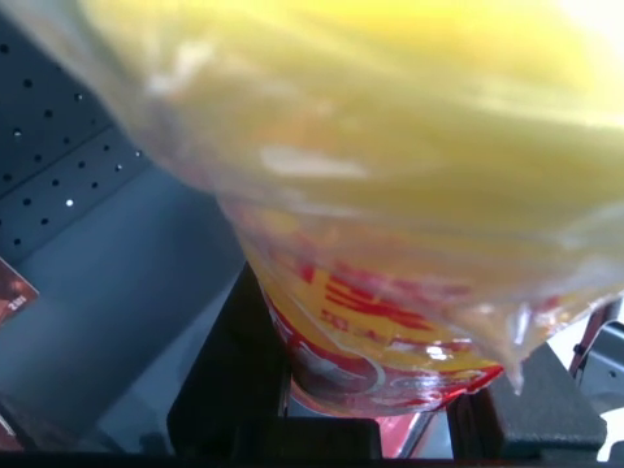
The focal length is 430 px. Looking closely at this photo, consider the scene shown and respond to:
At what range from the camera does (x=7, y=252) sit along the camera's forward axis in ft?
1.11

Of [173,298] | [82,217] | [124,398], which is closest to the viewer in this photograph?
[124,398]

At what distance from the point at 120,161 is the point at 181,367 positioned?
198 mm

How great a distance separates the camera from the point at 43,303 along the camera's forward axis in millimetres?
325

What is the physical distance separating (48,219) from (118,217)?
5.2 cm

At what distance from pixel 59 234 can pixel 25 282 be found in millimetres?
63

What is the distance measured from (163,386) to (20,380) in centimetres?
9.7

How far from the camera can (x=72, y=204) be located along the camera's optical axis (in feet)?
1.20

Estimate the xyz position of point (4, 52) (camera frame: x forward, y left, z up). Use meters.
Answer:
(0.285, 0.198, 0.117)

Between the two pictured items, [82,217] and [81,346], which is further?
[82,217]

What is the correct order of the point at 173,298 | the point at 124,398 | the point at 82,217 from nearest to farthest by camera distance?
the point at 124,398
the point at 173,298
the point at 82,217

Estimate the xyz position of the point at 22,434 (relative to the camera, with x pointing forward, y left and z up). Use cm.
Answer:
(12.7, 8.5, -5.9)

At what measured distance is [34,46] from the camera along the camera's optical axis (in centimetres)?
29.5

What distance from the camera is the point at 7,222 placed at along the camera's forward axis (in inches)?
12.98

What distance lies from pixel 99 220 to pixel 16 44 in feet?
0.47

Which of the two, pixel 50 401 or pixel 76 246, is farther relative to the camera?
pixel 76 246

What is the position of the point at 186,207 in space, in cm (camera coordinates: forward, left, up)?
(38.1, 10.9, 2.3)

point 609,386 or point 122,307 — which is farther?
point 609,386

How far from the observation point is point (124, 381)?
285 millimetres

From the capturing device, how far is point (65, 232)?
14.50 inches

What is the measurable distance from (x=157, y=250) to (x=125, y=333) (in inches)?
2.88

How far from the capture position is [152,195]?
391 mm

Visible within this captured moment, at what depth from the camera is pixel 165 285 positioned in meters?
0.33
